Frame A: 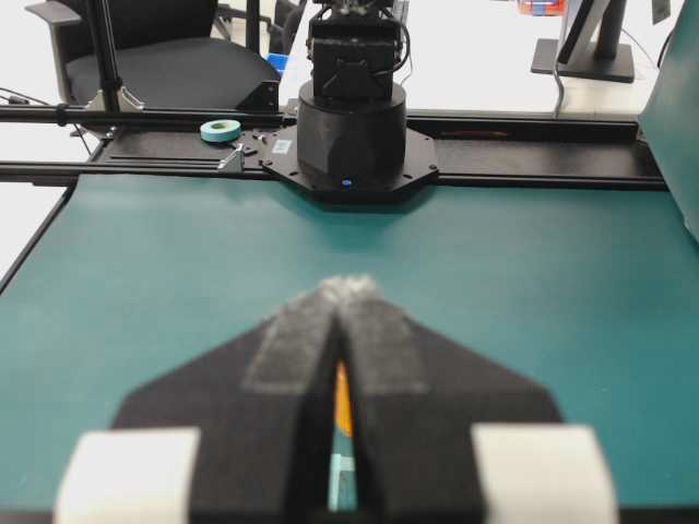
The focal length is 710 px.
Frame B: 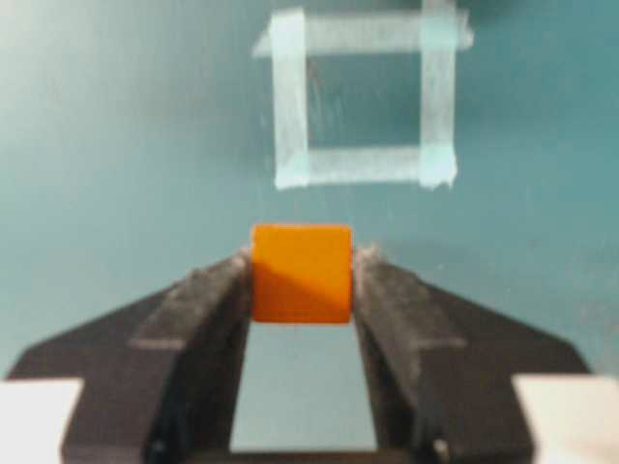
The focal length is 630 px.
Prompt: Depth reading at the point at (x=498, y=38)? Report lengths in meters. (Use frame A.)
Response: I'd estimate 1.262 m.

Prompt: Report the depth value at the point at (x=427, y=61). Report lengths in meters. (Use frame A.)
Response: Roughly 1.147 m.

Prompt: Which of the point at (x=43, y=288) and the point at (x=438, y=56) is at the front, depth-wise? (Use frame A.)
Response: Going with the point at (x=43, y=288).

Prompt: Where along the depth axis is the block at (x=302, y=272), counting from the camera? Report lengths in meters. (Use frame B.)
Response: That's 0.150 m.

